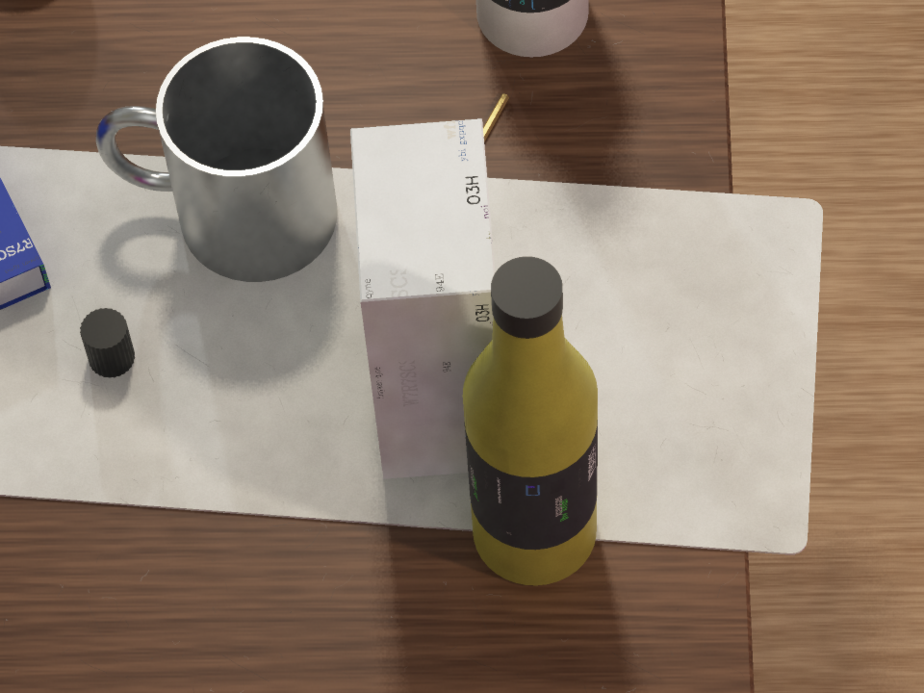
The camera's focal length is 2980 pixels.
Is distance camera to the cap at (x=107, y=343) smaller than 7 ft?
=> yep
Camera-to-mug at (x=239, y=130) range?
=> Somewhere near 5.0 ft.
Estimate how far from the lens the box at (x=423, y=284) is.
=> Close to 4.3 ft.
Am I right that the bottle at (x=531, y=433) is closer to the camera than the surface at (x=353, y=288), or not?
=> yep
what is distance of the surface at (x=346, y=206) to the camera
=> It's about 5.0 ft away.
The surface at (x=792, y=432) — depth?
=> I'd estimate 4.8 ft.
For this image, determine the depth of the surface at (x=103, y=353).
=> The surface at (x=103, y=353) sits about 4.8 ft away.
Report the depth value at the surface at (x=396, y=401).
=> Approximately 4.6 ft.
